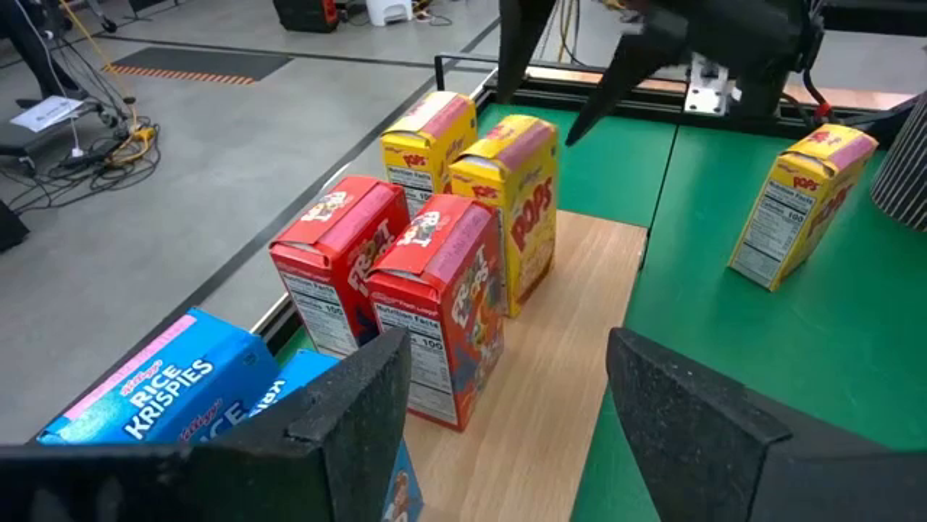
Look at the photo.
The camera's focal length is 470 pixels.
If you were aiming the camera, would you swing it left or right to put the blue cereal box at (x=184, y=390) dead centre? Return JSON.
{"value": "left"}

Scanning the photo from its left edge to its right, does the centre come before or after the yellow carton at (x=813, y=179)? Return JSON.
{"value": "before"}

